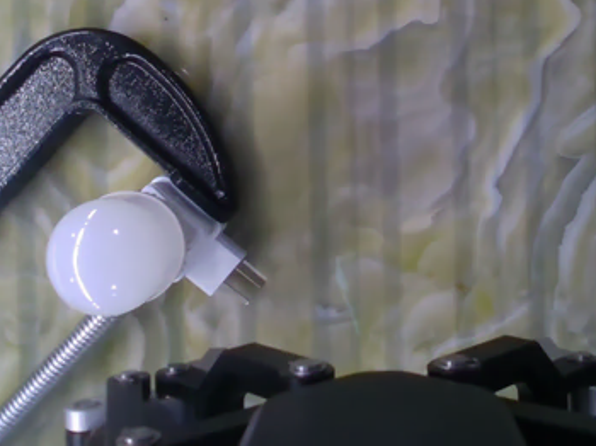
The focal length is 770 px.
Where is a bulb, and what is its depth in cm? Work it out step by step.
Location: (114, 251)
Opposite edges: (89, 201), (140, 303)
Apparent span = sqrt((140 - 89)**2 + (303 - 201)**2) = 114 px
Physical span ~ 4.7 cm
Distance from the camera = focal length * physical span / apparent span = 770 * 4.7 / 114 = 31.7 cm
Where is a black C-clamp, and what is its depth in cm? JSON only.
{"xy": [85, 72], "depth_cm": 40.1}
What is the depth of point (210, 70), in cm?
41.8
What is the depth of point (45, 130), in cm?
40.2
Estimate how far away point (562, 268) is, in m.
0.42
